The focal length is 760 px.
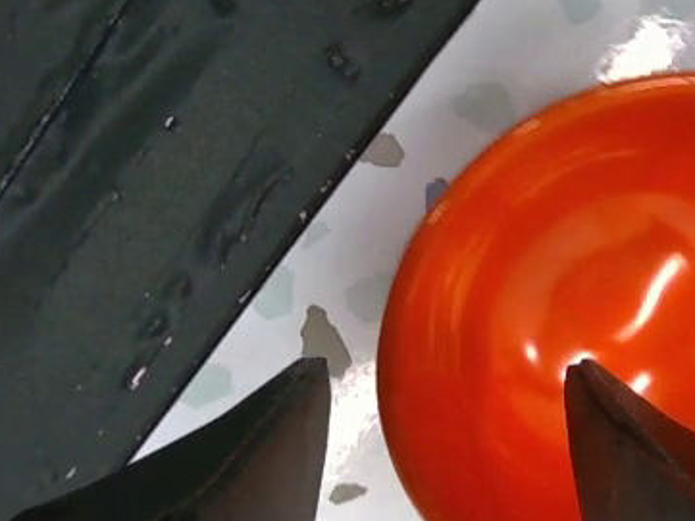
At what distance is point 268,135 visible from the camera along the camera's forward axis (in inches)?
7.34

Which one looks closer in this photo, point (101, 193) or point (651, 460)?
point (651, 460)

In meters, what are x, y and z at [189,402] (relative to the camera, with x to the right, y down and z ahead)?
(-0.041, 0.038, 0.206)

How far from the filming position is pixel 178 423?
8.15 inches

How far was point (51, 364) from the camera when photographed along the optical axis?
20.2 cm

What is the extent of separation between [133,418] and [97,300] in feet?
0.108

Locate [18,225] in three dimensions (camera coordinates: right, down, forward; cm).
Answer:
(-7.8, -0.8, 19.3)

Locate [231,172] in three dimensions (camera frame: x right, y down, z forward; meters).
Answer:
(-0.027, -0.021, 0.189)

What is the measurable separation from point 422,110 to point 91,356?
10.4cm

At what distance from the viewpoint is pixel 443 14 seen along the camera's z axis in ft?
0.588

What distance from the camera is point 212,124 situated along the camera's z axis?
0.611ft

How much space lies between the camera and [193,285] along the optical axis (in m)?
0.196

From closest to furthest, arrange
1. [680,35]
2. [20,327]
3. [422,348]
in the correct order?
[422,348]
[680,35]
[20,327]

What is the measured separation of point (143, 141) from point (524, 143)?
0.316 ft

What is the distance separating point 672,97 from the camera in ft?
0.428

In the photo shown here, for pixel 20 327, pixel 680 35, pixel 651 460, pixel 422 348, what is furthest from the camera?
pixel 20 327

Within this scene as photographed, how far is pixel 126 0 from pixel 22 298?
0.077m

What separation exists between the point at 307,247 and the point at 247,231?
1.5 centimetres

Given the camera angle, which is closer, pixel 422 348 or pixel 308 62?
pixel 422 348

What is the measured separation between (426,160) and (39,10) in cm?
9.4

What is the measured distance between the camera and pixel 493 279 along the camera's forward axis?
0.530 ft

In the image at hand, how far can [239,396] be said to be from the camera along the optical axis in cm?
20.5

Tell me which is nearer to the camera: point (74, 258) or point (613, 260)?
point (613, 260)
